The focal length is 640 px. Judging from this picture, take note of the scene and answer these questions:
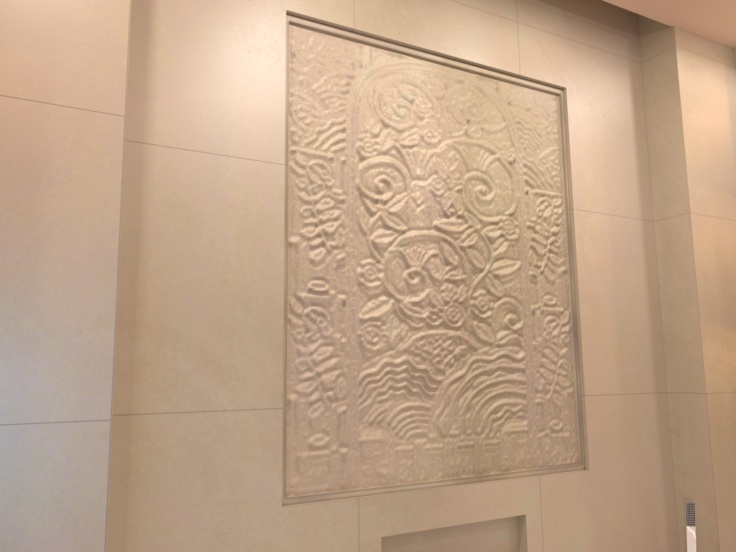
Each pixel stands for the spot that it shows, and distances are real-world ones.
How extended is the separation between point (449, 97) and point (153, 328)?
46.3 inches

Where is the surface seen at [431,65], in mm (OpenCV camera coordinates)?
(203, -670, 2031)

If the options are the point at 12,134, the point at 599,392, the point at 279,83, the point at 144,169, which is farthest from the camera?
the point at 599,392

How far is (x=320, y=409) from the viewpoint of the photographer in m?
1.69

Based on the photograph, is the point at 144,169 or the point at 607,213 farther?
the point at 607,213

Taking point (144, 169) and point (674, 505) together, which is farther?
point (674, 505)

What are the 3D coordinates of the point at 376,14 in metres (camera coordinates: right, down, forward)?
(0.03, -0.79, 1.92)

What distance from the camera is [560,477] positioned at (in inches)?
79.8

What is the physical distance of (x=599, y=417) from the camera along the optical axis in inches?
84.4

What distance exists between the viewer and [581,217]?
7.33 feet

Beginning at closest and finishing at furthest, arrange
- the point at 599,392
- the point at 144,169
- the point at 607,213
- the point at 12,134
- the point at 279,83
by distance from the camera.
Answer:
1. the point at 12,134
2. the point at 144,169
3. the point at 279,83
4. the point at 599,392
5. the point at 607,213

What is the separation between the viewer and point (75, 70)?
1336 mm

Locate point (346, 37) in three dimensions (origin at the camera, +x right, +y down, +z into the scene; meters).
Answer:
(-0.06, -0.70, 1.88)

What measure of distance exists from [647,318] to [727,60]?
112 cm

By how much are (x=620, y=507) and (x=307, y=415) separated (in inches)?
46.5

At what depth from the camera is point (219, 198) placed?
1606 millimetres

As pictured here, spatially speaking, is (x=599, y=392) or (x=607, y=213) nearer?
(x=599, y=392)

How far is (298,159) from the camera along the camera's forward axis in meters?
1.76

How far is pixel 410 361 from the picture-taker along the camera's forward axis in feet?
6.05

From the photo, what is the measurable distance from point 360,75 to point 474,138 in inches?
17.3

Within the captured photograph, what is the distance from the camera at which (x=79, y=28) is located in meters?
1.35

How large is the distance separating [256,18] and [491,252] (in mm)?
989

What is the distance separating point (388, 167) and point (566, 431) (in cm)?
105
